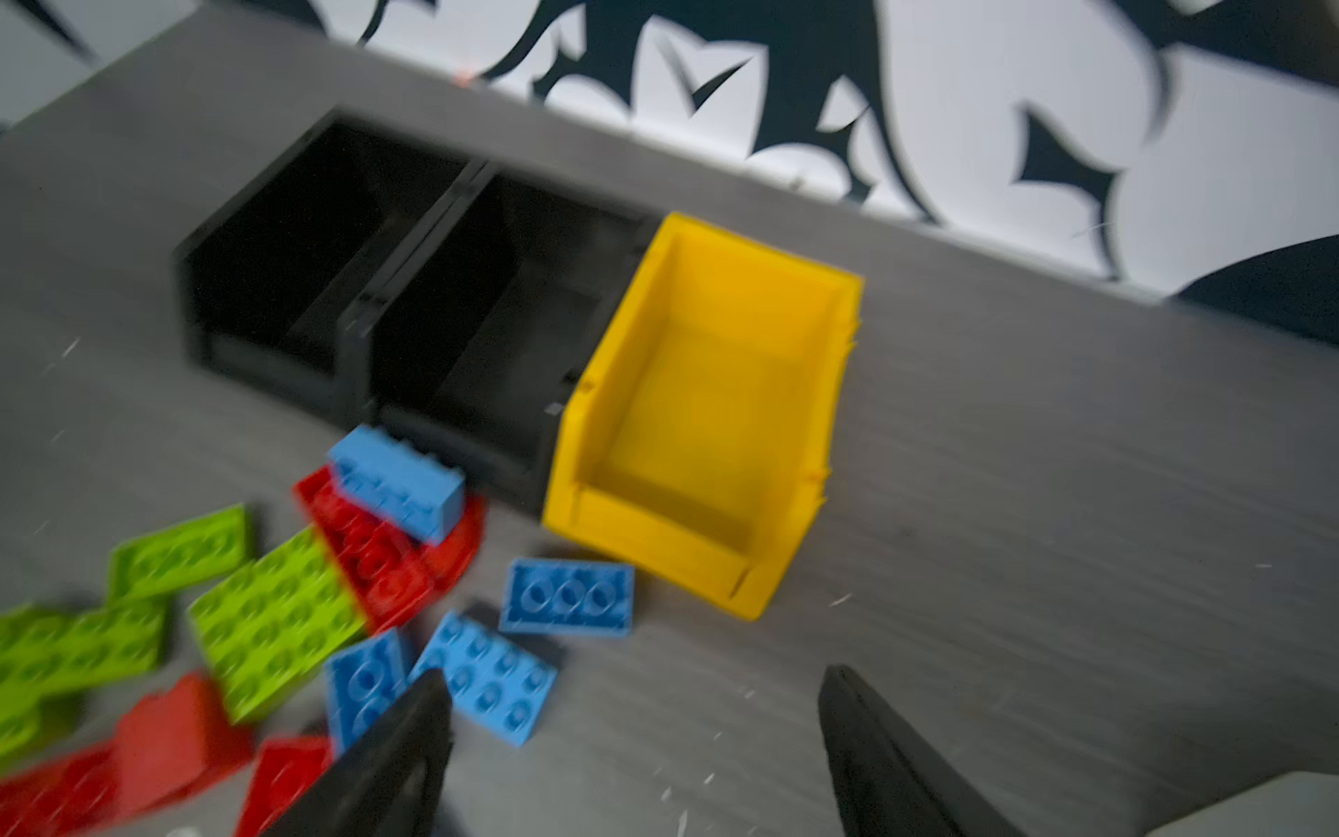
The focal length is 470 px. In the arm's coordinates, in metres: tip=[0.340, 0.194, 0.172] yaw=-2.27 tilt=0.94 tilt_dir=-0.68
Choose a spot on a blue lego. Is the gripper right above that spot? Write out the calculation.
Blue lego: at (388, 478)
Going straight down, the gripper lands at: (644, 683)
Gap right in the image ~ -0.126 m
Gap up in the image ~ 0.086 m
Image right, in the arm's axes = (cos(yaw), sin(yaw)) = (cos(-2.27), sin(-2.27)) = (-0.644, -0.765)
Image up, in the arm's axes = (-sin(yaw), cos(yaw)) = (0.765, -0.644)
Move = gap right * image right + gap up * image up = -0.126 * (-0.644, -0.765) + 0.086 * (0.765, -0.644) = (0.147, 0.041) m
Target = tip + move = (0.340, 0.194) + (0.147, 0.041) = (0.487, 0.235) m
Length of the move = sqrt(0.147**2 + 0.041**2) = 0.153 m
Lined up (within 0.02 m)? 0.153 >= 0.02, so no
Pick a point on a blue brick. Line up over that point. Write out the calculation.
Blue brick: at (499, 681)
Going straight down, the gripper lands at: (644, 683)
Gap right in the image ~ -0.069 m
Gap up in the image ~ 0.001 m
Image right, in the arm's axes = (cos(yaw), sin(yaw)) = (cos(-2.27), sin(-2.27)) = (-0.644, -0.765)
Image up, in the arm's axes = (-sin(yaw), cos(yaw)) = (0.765, -0.644)
Move = gap right * image right + gap up * image up = -0.069 * (-0.644, -0.765) + 0.001 * (0.765, -0.644) = (0.045, 0.052) m
Target = tip + move = (0.340, 0.194) + (0.045, 0.052) = (0.385, 0.246) m
Length of the move = sqrt(0.045**2 + 0.052**2) = 0.069 m
Lined up before the move (within 0.02 m)? 0.069 >= 0.02, so no
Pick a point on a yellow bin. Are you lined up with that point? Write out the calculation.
Yellow bin: at (694, 434)
Going straight down, the gripper lands at: (644, 683)
Gap right in the image ~ 0.033 m
Gap up in the image ~ 0.133 m
Image right, in the arm's axes = (cos(yaw), sin(yaw)) = (cos(-2.27), sin(-2.27)) = (-0.644, -0.765)
Image up, in the arm's axes = (-sin(yaw), cos(yaw)) = (0.765, -0.644)
Move = gap right * image right + gap up * image up = 0.033 * (-0.644, -0.765) + 0.133 * (0.765, -0.644) = (0.080, -0.111) m
Target = tip + move = (0.340, 0.194) + (0.080, -0.111) = (0.420, 0.083) m
Length of the move = sqrt(0.080**2 + (-0.111)**2) = 0.137 m
Lined up (within 0.02 m)? 0.137 >= 0.02, so no
